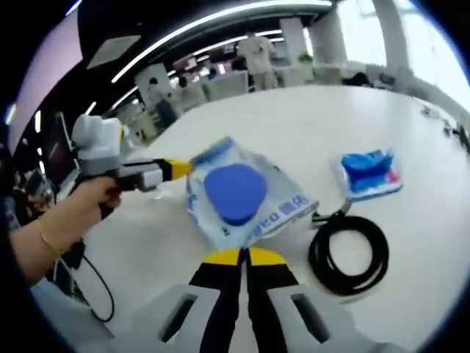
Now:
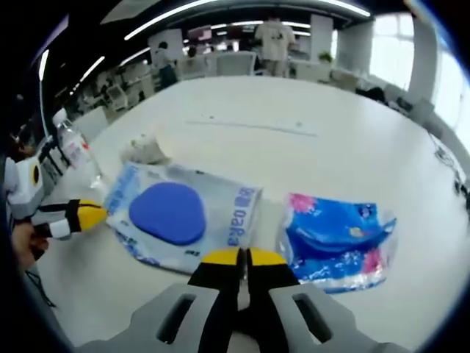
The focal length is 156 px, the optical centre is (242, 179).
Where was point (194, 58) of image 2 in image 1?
[187, 87]
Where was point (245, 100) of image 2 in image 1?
[266, 112]
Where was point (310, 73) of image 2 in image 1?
[296, 77]
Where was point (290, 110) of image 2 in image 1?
[303, 112]
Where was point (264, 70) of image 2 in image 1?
[254, 85]
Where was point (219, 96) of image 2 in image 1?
[242, 113]
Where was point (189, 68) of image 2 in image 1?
[183, 98]
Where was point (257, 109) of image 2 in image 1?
[279, 116]
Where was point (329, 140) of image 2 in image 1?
[338, 125]
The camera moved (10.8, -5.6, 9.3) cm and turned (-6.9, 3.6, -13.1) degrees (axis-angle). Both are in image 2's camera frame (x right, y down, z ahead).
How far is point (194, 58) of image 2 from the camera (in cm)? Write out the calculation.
In image 1: (187, 87)
Lens distortion: too large to triangulate
Depth ≈ 200.6 cm
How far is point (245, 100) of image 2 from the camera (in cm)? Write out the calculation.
In image 1: (266, 112)
Lens distortion: too large to triangulate
Depth ≈ 42.0 cm
